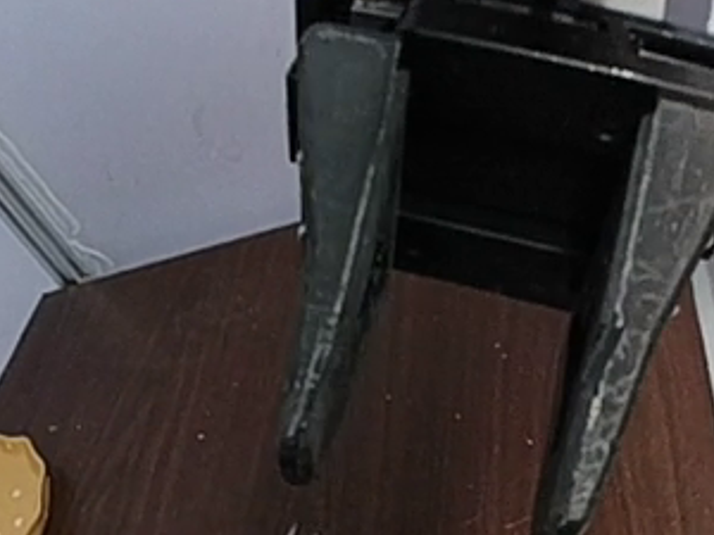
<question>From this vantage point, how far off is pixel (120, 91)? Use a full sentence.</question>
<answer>In camera coordinates, pixel (120, 91) has a depth of 777 millimeters.</answer>
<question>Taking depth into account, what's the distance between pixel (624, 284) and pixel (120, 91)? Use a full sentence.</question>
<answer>Taking depth into account, pixel (624, 284) and pixel (120, 91) are 734 millimeters apart.</answer>
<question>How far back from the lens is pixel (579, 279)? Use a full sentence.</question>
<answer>In camera coordinates, pixel (579, 279) has a depth of 174 millimeters.</answer>
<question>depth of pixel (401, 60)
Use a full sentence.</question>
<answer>The z-distance from the camera to pixel (401, 60) is 145 millimeters.</answer>
